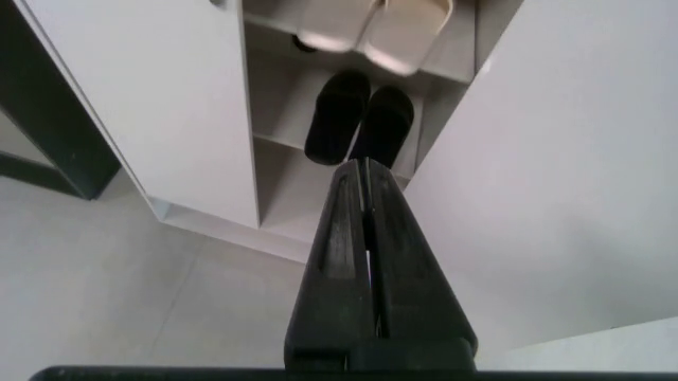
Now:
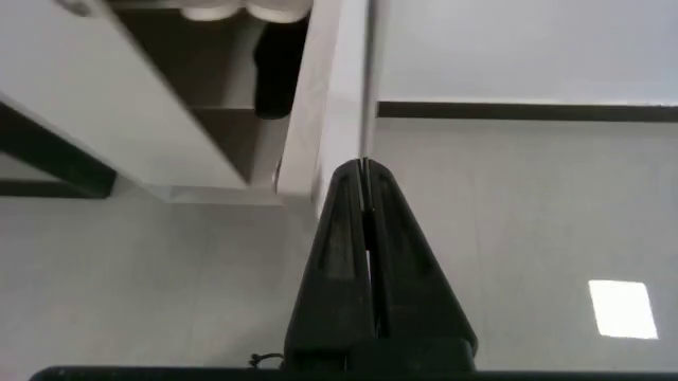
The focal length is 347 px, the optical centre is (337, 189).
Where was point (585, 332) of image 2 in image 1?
out of view
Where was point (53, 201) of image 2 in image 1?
[38, 190]
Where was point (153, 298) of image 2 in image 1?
[112, 326]
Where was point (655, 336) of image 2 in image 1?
out of view
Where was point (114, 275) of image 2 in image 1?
[77, 288]
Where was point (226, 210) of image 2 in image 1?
[224, 247]
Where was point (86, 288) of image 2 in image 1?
[38, 295]
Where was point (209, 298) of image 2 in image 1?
[177, 341]
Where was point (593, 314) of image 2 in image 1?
out of view
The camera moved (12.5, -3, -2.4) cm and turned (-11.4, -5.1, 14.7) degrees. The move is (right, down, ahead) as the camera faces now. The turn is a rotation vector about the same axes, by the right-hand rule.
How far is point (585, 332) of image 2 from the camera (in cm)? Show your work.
In image 1: out of view, so can't triangulate
Estimated depth ≈ 91.2 cm
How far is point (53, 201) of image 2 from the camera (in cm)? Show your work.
In image 1: (38, 190)
Lens distortion: small
Corrected for the turn = (38, 190) rotated by (11.4, 5.1, -14.7) degrees = (89, 191)
Shift in x = 89 - 53 = 36 px
Pixels from centre = 89 - 337 = -248 px
Depth = (focal length × move right - pixels from centre × move ahead) / shift = (347 × 12.5 - (-248) × (-2.4)) / 36 = (4337.5 - 595.2) / 36 = 3742.3 / 36 = 104.0 cm
